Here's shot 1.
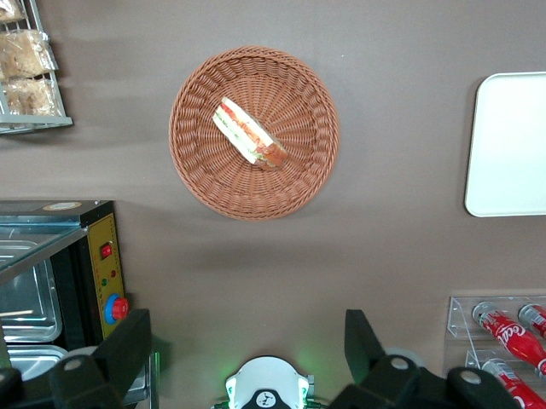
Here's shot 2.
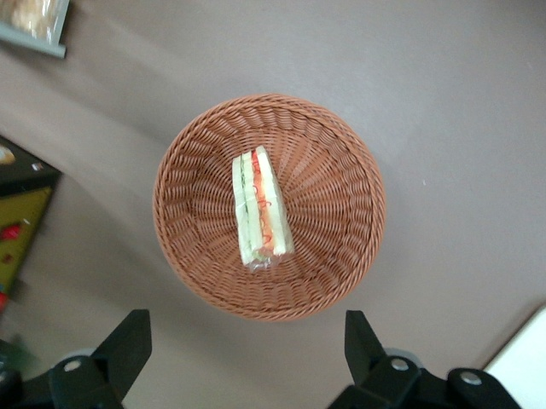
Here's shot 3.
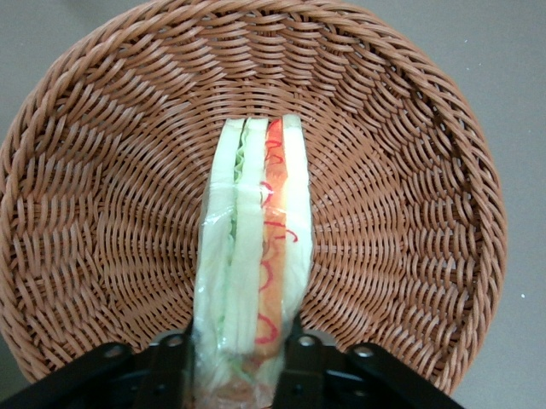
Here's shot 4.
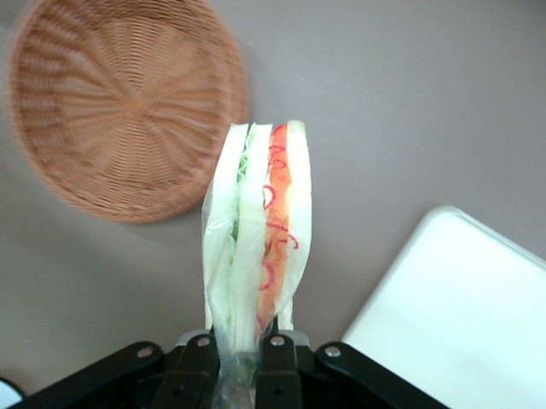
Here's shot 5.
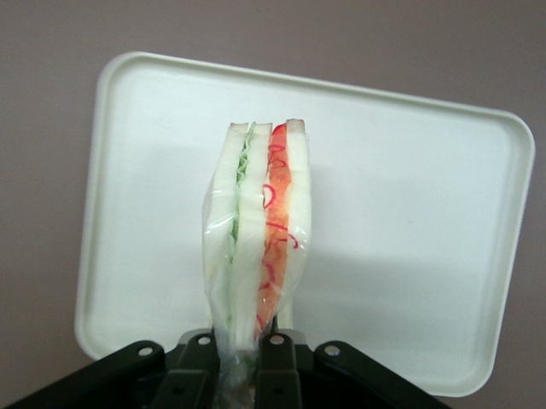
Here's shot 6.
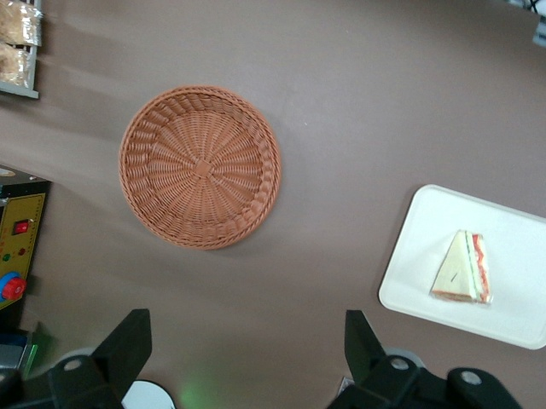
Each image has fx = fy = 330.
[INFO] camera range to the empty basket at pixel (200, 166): 63.3 cm
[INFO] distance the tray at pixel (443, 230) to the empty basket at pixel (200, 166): 49.6 cm
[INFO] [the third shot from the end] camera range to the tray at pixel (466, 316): 46.3 cm
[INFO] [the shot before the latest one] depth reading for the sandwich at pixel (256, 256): 13.1 cm
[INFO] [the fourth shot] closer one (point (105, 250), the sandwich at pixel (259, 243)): the sandwich at pixel (259, 243)
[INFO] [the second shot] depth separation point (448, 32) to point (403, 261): 7.1 cm
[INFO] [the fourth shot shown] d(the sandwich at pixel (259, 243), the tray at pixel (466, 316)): 44.5 cm
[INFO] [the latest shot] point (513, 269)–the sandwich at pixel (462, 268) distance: 15.2 cm
